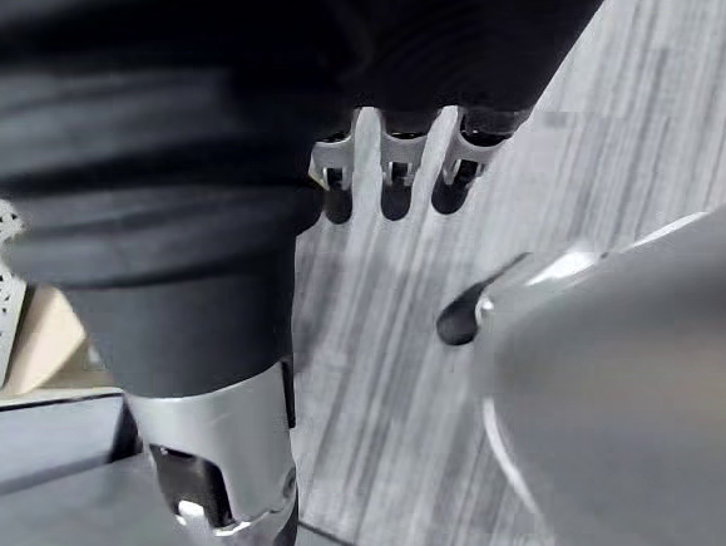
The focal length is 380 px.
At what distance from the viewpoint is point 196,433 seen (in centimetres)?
5.8

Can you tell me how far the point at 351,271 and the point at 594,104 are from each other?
451 millimetres

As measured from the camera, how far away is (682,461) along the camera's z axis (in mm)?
155

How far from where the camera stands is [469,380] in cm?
57.1

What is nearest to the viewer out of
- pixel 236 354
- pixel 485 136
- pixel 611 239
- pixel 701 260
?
pixel 236 354

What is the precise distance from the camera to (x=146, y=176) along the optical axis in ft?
0.140

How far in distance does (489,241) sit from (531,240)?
0.058 meters

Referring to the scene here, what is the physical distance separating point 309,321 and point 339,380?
4.55 inches

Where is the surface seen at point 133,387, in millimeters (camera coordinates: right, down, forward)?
(-35, 17, 55)

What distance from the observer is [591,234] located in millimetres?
566

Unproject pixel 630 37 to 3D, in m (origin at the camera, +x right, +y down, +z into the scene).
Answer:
(0.405, -0.358, 0.603)

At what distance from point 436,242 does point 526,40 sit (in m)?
0.550

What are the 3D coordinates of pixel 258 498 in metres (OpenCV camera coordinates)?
(-0.019, 0.042, 0.068)

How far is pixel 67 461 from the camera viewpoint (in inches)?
23.38

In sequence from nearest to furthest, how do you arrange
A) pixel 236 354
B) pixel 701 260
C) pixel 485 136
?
pixel 236 354
pixel 485 136
pixel 701 260

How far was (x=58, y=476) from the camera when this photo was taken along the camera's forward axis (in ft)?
1.915

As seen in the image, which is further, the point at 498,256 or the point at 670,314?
the point at 498,256

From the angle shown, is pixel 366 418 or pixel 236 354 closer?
pixel 236 354

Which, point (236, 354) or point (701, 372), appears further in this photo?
point (701, 372)

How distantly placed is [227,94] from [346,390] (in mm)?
620

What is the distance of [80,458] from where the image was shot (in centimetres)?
61.9

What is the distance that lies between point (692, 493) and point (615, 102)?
60.8cm

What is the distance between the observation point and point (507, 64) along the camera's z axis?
0.283ft
